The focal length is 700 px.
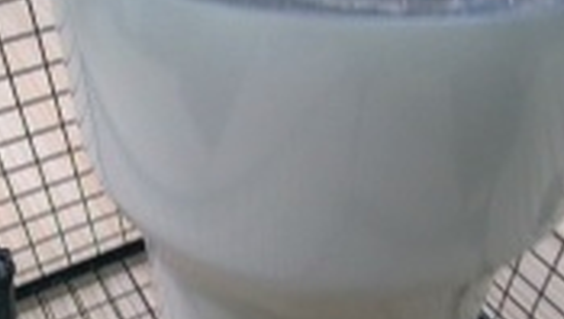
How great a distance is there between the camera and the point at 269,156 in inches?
3.49

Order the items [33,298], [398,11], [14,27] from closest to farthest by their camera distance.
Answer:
1. [398,11]
2. [33,298]
3. [14,27]

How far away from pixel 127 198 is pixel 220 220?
0.020 meters

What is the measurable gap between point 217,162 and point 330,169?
0.050 ft

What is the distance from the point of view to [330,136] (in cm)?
8.5

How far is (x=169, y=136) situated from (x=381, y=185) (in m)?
0.029

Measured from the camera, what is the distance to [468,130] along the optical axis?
0.282 ft

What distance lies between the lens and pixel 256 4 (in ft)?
0.254

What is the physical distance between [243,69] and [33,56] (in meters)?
0.387

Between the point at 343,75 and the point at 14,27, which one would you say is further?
the point at 14,27

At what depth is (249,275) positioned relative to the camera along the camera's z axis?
10.4 centimetres

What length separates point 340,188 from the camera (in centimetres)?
9.0

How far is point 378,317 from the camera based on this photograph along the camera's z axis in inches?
4.67

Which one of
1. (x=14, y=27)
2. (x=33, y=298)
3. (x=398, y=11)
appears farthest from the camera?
(x=14, y=27)

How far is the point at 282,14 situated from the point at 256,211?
2.9 cm

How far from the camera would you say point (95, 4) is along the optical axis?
0.090m

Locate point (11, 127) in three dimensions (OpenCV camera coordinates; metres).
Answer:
(-0.149, -0.018, 0.379)

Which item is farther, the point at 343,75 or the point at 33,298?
the point at 33,298

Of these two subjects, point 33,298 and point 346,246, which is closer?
point 346,246

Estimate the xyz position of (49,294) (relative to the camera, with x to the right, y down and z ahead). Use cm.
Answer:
(-9.9, 5.7, 28.9)

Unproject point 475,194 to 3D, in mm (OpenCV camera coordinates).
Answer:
(25, 5, 93)

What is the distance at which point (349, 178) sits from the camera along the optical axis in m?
0.089
